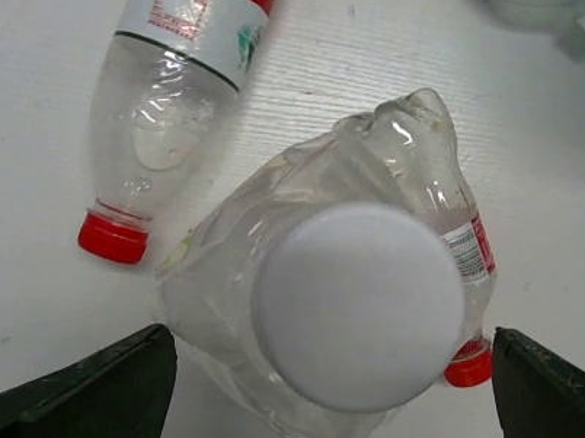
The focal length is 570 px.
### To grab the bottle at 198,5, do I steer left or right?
Left

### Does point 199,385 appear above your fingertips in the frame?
No

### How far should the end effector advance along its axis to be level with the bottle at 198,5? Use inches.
Approximately 6.6 inches

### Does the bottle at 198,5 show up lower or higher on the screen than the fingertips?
Higher

